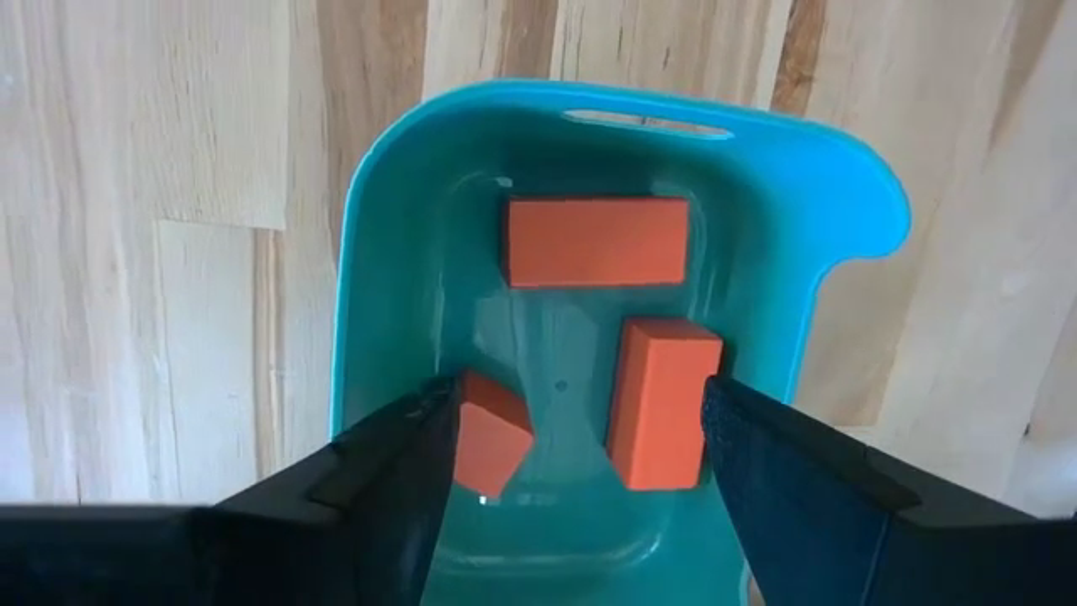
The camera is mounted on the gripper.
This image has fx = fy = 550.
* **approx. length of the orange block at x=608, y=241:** 6.0 centimetres
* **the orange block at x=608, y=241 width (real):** 2.9 centimetres
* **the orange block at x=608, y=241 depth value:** 18.2 centimetres
